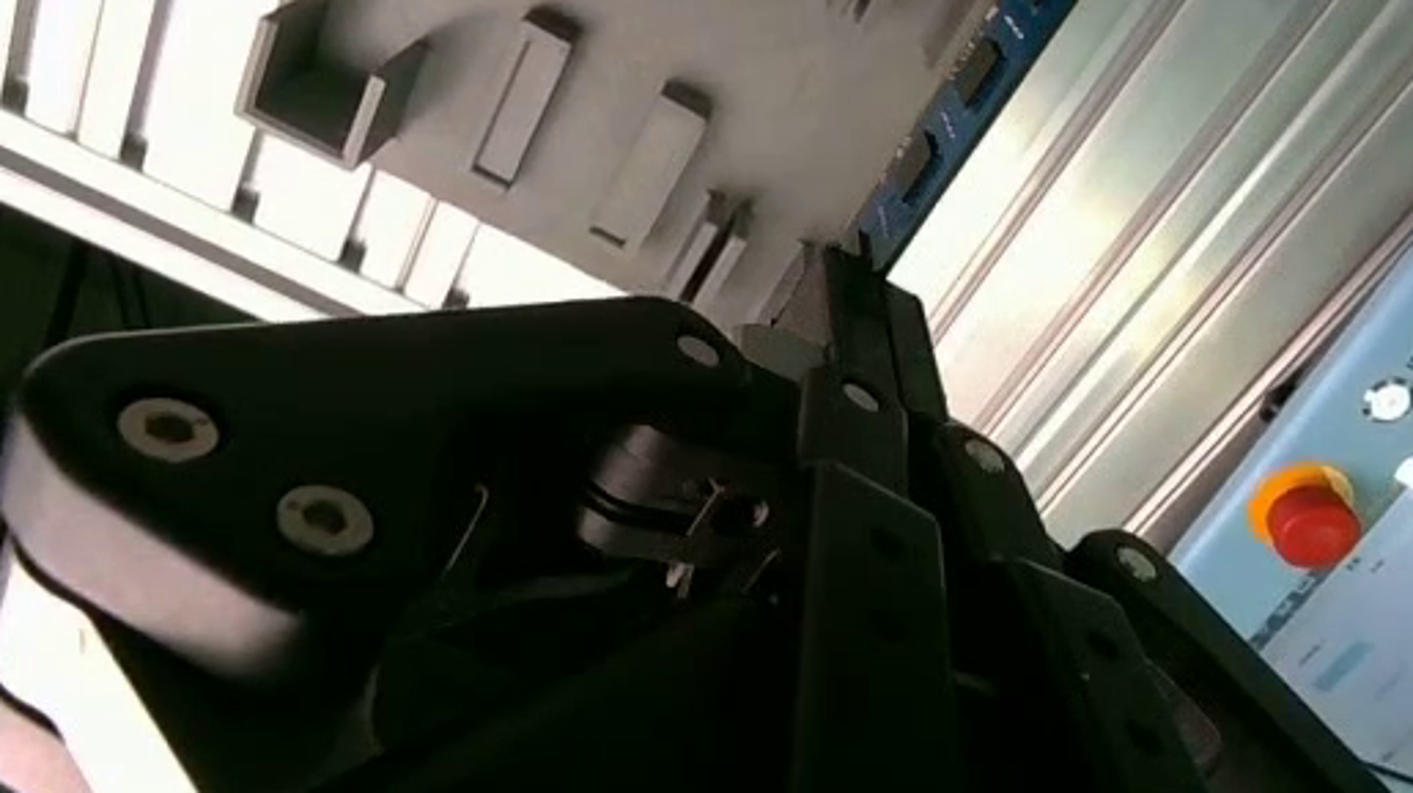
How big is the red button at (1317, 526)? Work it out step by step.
Actual span ≈ 3.1 cm
Edge pixels: (1268, 526), (1362, 526)
Apparent span = 1362 − 1268 = 94 px
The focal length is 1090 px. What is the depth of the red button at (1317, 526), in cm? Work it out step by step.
Depth = focal length × actual span ÷ apparent span = 1090 × 3.1 ÷ 94 = 35.9 cm
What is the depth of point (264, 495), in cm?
7.3
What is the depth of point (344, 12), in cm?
34.0
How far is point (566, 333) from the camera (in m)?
0.105
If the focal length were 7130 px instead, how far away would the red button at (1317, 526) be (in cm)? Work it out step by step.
Depth = focal length × actual span ÷ apparent span = 7130 × 3.1 ÷ 94 = 235.1 cm
